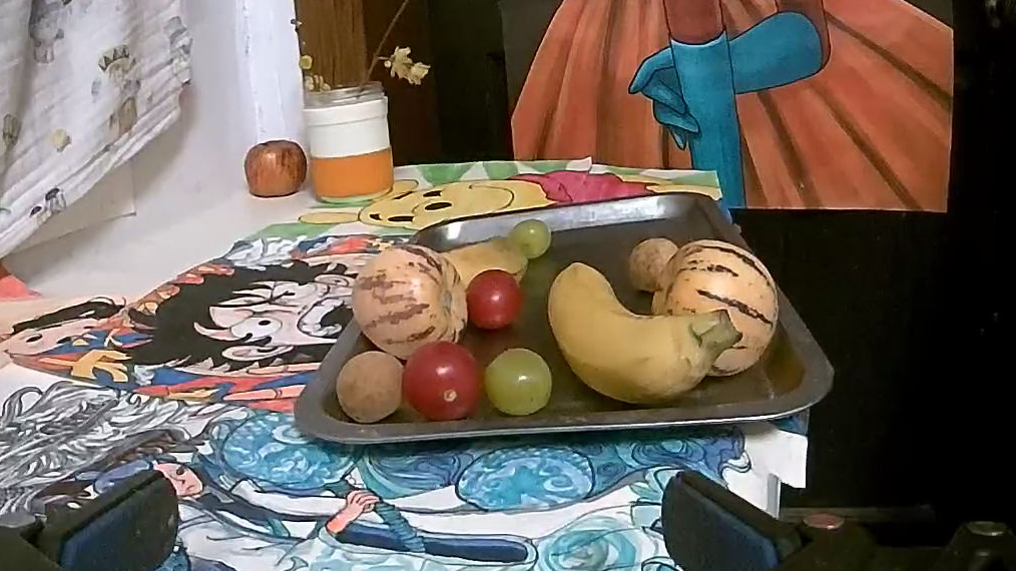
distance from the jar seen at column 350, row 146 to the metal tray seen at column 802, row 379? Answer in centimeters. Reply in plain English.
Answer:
They're about 52.2 centimetres apart.
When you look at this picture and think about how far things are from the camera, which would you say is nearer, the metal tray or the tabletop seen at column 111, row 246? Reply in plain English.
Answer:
That would be the metal tray.
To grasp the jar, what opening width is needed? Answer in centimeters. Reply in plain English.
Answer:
Close to 8.2 centimetres.
